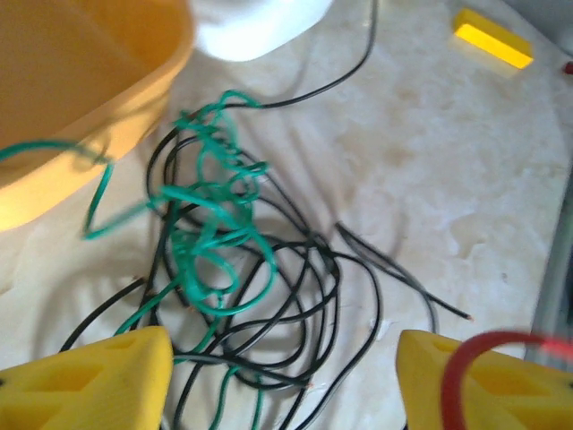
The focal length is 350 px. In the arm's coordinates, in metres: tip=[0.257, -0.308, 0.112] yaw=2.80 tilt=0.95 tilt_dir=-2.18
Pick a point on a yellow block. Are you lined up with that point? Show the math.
Yellow block: at (491, 37)
Where the gripper would land if lowered vertically: (221, 363)
Error right in the image ≈ 0.256 m
Error up in the image ≈ 0.320 m
Image right, in the arm's axes = (cos(yaw), sin(yaw)) = (cos(2.80), sin(2.80)) = (-0.942, 0.335)
Image up, in the arm's axes = (-sin(yaw), cos(yaw)) = (-0.335, -0.942)
Move = error right × image right + error up × image up = 0.256 × (-0.942, 0.335) + 0.320 × (-0.335, -0.942) = (-0.348, -0.216) m
New position = tip + move = (0.257, -0.308) + (-0.348, -0.216) = (-0.091, -0.524) m
Distance to move = √((-0.348)² + (-0.216)²) = 0.410 m
Lined up (within 0.02 m)? 0.410 ≥ 0.02, so no
